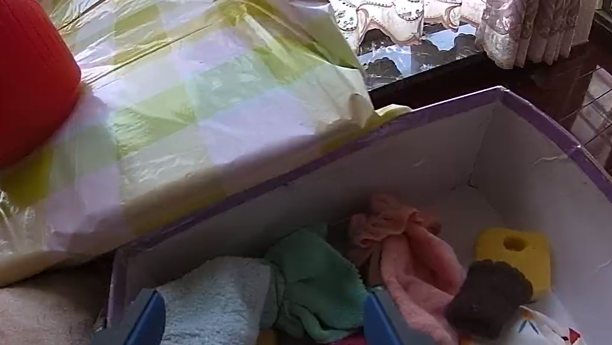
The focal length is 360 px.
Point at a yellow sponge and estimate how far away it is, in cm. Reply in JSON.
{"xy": [514, 247], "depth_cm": 23.9}
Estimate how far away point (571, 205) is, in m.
0.20
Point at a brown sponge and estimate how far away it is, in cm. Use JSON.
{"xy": [487, 300], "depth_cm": 18.9}
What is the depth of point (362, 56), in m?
1.08
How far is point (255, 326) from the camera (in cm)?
20.1
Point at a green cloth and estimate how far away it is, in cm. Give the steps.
Position in the image: (313, 295)
Endpoints: (308, 228), (326, 344)
Size in the image = √((326 - 308)² + (344 - 228)²) = 117 px
True size ≈ 7.8 cm
Distance = focal length · true size / size in the image = 360 · 7.8 / 117 = 24.0 cm
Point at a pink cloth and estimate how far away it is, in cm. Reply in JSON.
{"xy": [408, 259], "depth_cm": 23.2}
